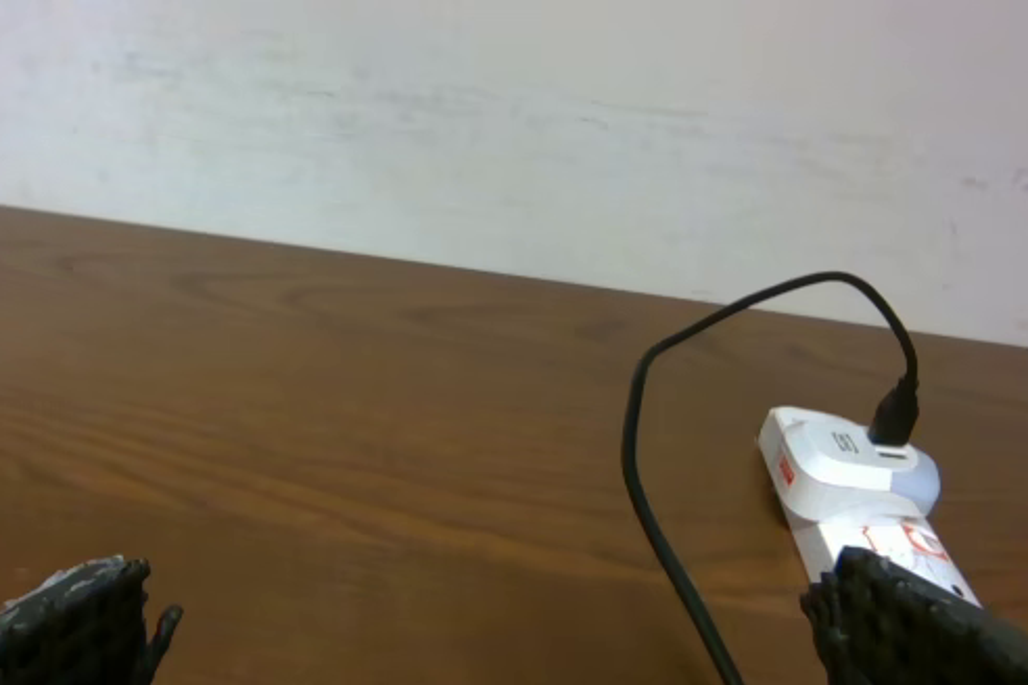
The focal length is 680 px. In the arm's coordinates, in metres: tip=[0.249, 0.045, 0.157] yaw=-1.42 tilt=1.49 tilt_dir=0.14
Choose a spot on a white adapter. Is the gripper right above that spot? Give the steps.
White adapter: pixel (857, 489)
Spot straight below the gripper: below the picture
Offset right in the picture ≈ 0.190 m
Offset up in the picture ≈ 0.185 m
Picture right, in the arm's axes = (cos(yaw), sin(yaw)) = (cos(-1.42), sin(-1.42)) = (0.150, -0.989)
Picture up, in the arm's axes = (-sin(yaw), cos(yaw)) = (0.989, 0.150)
Move = offset right × picture right + offset up × picture up = 0.190 × (0.150, -0.989) + 0.185 × (0.989, 0.150) = (0.211, -0.160) m
Target = tip + move = (0.249, 0.045) + (0.211, -0.160) = (0.460, -0.115) m
Distance to move = √(0.211² + (-0.160)²) = 0.265 m
Lined up (within 0.02 m)? 0.265 ≥ 0.02, so no
